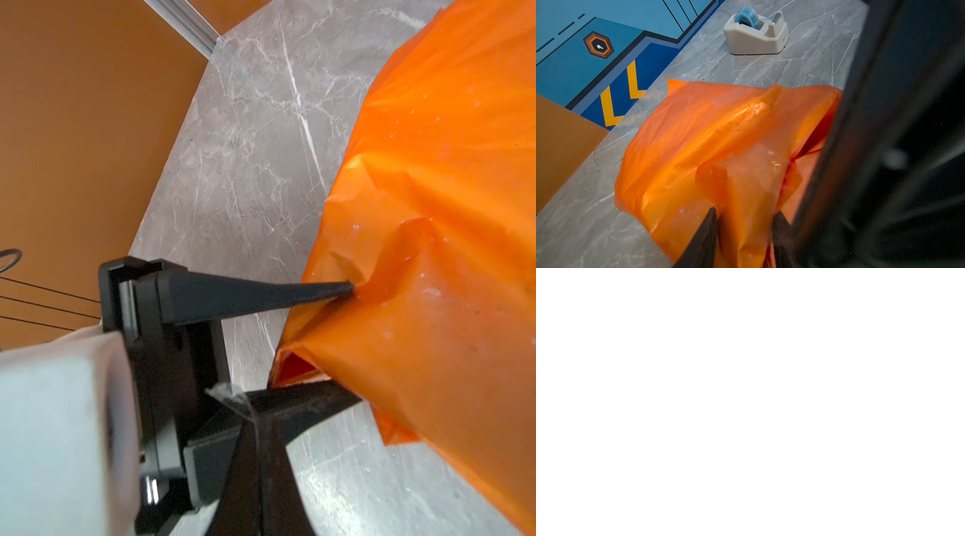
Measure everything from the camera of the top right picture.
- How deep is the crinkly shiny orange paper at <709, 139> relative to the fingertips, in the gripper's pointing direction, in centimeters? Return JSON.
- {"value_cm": 4.4}
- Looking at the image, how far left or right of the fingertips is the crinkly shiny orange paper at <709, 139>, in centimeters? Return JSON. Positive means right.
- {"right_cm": -2.7}
